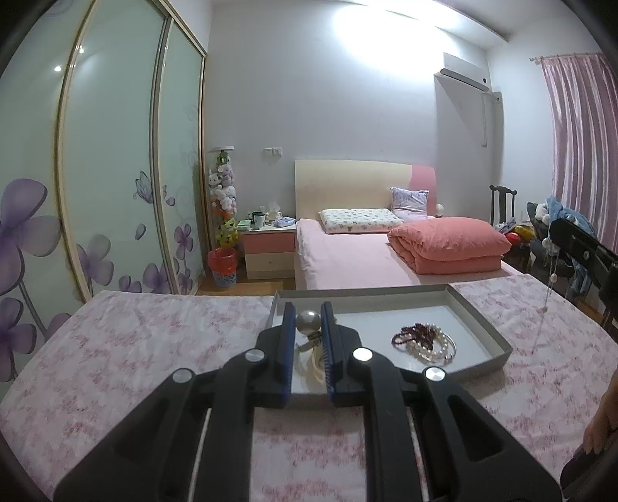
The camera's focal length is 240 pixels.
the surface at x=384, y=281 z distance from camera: 1.124 metres
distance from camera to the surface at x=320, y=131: 2.006 metres
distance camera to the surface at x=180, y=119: 1.427 metres
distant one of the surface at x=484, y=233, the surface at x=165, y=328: The surface at x=484, y=233
